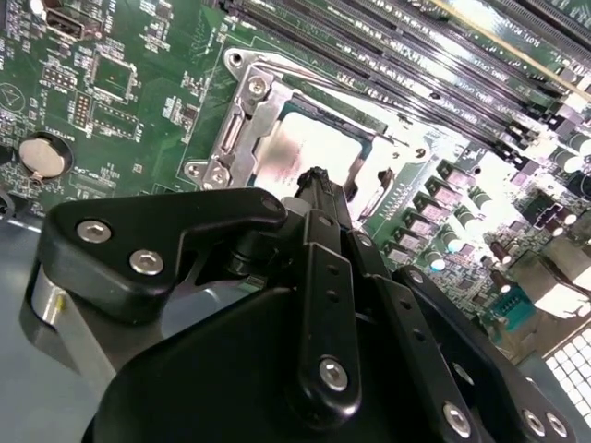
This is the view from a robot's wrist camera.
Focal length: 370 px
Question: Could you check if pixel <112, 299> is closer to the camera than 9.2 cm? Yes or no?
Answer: Yes.

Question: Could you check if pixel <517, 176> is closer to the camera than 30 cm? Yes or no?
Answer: Yes.

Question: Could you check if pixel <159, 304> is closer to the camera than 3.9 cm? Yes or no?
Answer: No.

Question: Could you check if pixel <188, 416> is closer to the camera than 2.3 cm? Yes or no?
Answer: No.

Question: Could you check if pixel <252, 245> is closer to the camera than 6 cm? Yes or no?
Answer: No.

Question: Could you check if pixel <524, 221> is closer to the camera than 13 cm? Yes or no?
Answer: No.

